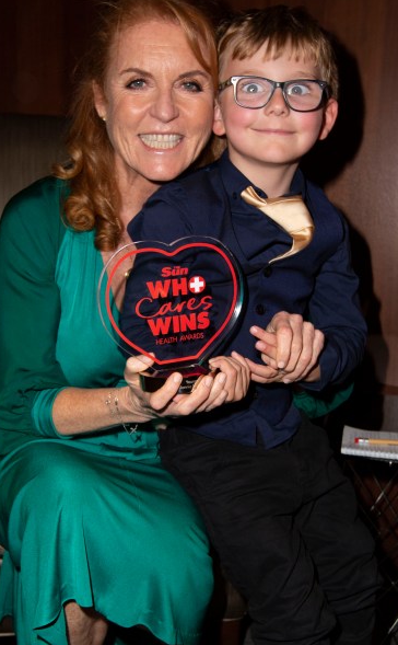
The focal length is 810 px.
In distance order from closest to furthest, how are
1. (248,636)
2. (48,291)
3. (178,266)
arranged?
(178,266), (48,291), (248,636)

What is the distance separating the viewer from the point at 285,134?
1369 mm

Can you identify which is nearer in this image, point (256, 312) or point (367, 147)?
point (256, 312)

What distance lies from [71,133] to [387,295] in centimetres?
98

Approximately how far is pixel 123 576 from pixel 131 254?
1.66ft

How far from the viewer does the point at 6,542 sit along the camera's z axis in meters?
1.40

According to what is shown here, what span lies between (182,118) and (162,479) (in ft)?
2.06

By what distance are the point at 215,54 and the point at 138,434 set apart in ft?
2.24

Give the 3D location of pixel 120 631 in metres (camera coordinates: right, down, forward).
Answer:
(-0.15, 0.58, 1.49)

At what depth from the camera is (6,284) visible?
147 cm

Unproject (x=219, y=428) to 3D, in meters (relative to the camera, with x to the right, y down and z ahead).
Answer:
(0.03, 0.18, 1.36)

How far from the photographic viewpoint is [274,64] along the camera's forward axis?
4.46 feet

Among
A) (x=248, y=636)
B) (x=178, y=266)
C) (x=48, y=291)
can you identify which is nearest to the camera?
(x=178, y=266)

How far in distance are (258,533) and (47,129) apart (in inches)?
47.4

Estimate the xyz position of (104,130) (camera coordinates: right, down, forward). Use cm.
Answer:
(-18, -36, 158)

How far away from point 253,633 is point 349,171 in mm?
1257

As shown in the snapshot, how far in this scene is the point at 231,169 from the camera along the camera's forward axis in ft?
4.68

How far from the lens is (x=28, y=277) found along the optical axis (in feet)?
4.81

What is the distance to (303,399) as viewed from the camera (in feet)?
5.17

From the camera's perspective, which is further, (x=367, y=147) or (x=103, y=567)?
(x=367, y=147)

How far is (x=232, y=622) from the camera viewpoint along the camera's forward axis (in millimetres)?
1673

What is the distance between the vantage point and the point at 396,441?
5.35 ft
